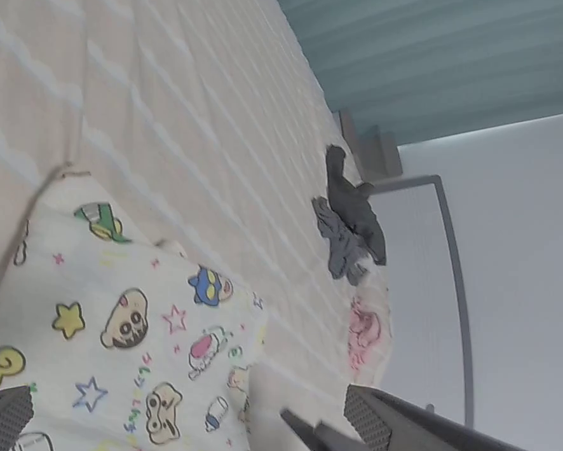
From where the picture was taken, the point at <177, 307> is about 25.9 cm away.
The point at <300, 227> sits 74.6 cm from the camera.
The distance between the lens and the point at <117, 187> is 26.3 cm.
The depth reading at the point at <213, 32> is 51.6 cm.
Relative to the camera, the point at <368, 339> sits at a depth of 106.7 cm.
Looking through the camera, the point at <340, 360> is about 92.1 cm away.
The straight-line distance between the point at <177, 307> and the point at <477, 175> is 198.5 cm.
